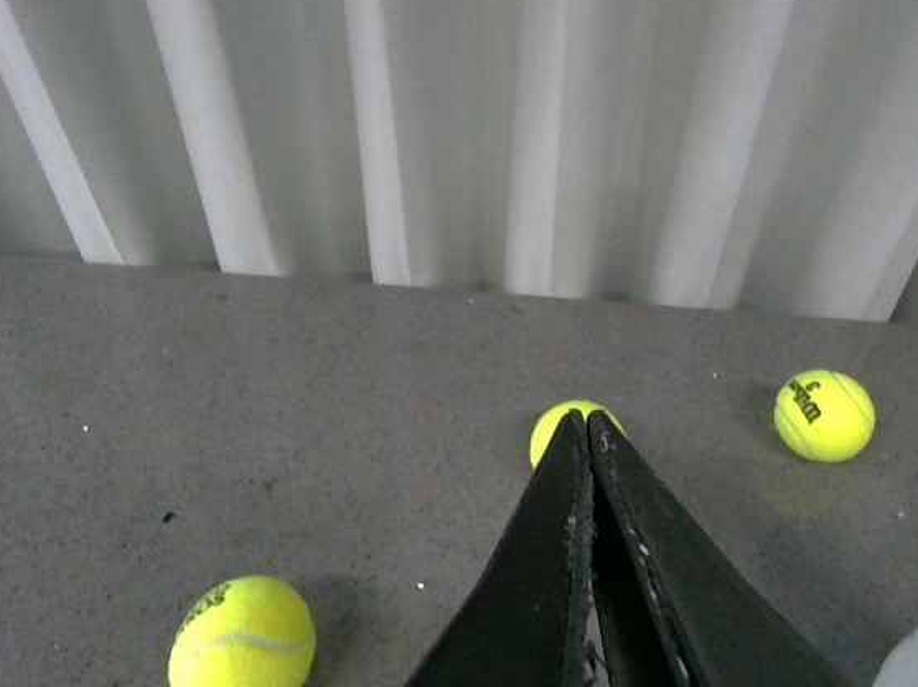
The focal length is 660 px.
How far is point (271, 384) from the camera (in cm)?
54.5
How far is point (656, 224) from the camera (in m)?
0.630
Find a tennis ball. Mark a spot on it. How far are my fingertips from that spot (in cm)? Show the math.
Where the fingertips would meet: pixel (572, 440), depth ≈ 10.2 cm
Tennis ball: pixel (246, 636), depth ≈ 31.1 cm
Ahead = object depth − fingertip depth = 31.1 − 10.2 = 20.9 cm
Right of the fingertips ≈ -13.7 cm
Down from the fingertips ≈ 13.8 cm
Distance = √(ahead² + right² + down²) = √(20.9² + (-13.7)² + 13.8²) = 28.5 cm
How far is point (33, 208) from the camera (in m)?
0.671
